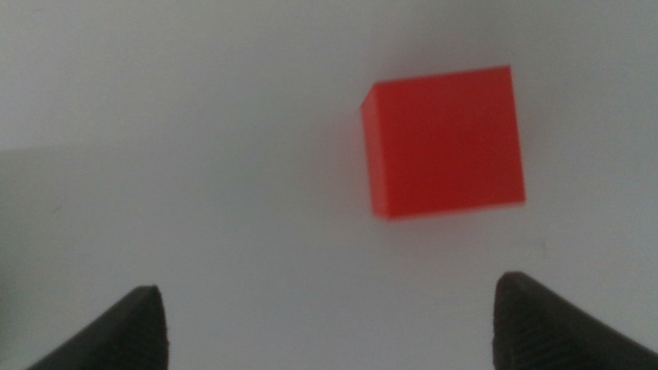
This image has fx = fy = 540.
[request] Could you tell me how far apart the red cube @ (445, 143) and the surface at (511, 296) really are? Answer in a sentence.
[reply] My estimate is 100 millimetres.
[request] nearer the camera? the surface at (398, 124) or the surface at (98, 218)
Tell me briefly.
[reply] The surface at (398, 124), by the look of it.
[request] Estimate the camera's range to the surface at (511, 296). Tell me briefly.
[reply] Maybe 108 millimetres.
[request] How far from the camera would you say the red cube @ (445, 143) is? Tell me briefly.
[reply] Around 201 millimetres.
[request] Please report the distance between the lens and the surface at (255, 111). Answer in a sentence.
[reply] I'd estimate 250 millimetres.
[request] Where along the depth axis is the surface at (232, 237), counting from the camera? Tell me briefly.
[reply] Roughly 248 millimetres.
